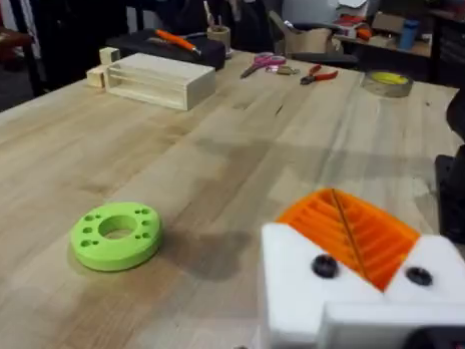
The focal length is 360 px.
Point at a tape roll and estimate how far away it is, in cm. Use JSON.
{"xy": [386, 83], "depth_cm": 78.7}
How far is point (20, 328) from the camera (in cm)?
29.8
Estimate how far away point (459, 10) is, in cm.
211.2
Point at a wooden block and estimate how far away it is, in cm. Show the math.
Pixel: (172, 83)
Edge pixels: (105, 70), (213, 92)
Span in the image = sqrt((213 - 105)^2 + (92 - 70)^2) = 110 px
Actual span ≈ 21.2 cm
Distance = focal length * actual span / span in the image = 360 * 21.2 / 110 = 69.4 cm
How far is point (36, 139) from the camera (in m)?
0.555
